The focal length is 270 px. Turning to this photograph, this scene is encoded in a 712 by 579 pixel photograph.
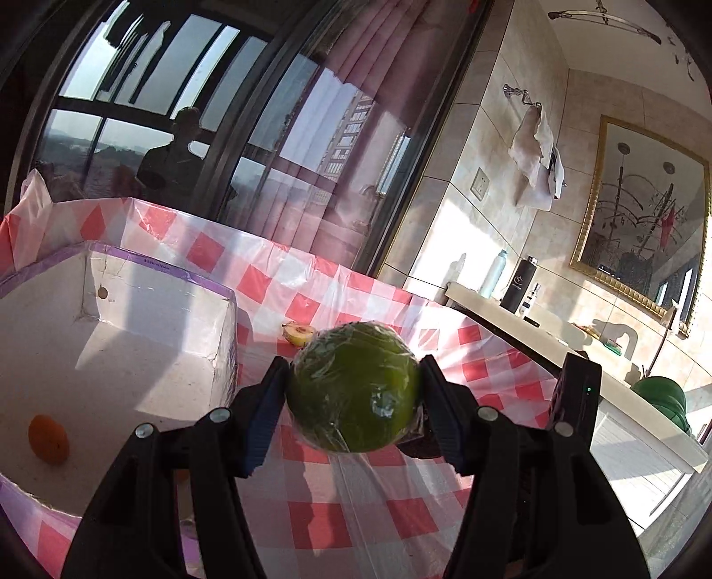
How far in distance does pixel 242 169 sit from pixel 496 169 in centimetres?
83.5

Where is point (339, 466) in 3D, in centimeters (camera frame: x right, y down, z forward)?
(-1.9, 20.6, 28.2)

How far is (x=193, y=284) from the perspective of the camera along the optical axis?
0.319 meters

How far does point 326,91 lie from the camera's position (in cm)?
60.5

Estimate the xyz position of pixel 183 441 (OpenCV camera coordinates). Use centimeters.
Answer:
(-5.3, 4.6, 6.4)

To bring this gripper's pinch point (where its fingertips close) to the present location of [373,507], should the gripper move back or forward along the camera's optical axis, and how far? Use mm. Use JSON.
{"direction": "forward", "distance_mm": 105}

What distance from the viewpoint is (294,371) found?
10.5 cm

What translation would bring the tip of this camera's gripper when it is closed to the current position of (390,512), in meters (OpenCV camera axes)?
(0.040, 0.210, 0.103)

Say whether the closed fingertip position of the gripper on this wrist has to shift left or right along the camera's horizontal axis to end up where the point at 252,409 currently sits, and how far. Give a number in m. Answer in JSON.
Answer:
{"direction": "left", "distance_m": 0.032}

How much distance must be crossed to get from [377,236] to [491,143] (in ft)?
1.735

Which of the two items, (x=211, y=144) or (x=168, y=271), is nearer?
(x=168, y=271)

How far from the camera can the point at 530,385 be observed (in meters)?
0.464

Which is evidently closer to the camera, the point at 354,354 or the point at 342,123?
the point at 354,354

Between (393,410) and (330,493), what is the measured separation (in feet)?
0.758

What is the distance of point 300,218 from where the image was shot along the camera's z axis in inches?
30.96

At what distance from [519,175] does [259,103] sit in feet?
3.356

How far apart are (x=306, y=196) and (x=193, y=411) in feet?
2.177

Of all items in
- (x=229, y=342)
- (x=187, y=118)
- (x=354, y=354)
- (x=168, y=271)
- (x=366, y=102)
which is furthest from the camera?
(x=366, y=102)

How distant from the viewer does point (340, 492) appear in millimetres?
243

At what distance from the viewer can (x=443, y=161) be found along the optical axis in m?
0.726

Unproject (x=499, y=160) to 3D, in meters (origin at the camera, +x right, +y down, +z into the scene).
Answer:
(0.525, -0.482, 0.813)

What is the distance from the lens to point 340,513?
0.706 ft

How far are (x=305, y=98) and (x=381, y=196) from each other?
395 millimetres

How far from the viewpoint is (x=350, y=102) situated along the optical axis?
666 millimetres

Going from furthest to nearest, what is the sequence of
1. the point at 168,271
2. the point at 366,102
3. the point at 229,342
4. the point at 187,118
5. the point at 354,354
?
1. the point at 366,102
2. the point at 187,118
3. the point at 168,271
4. the point at 229,342
5. the point at 354,354

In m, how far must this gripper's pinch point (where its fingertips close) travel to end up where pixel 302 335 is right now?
0.387
